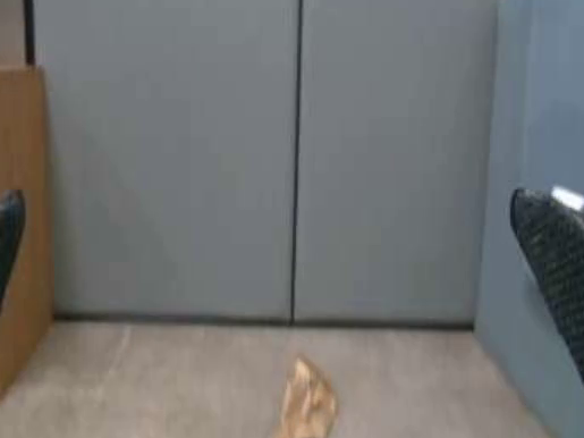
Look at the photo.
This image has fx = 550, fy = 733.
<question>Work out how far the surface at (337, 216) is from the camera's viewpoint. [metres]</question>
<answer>Looks like 1.224 metres.</answer>
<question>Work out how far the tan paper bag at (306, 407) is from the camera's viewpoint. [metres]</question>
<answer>Looks like 0.950 metres.</answer>
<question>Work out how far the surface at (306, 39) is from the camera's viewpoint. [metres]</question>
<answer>Looks like 1.125 metres.</answer>
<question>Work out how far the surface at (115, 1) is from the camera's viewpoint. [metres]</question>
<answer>Looks like 1.082 metres.</answer>
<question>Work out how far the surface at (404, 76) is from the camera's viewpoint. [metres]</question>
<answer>Looks like 1.155 metres.</answer>
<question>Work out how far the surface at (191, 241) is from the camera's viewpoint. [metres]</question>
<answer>Looks like 1.219 metres.</answer>
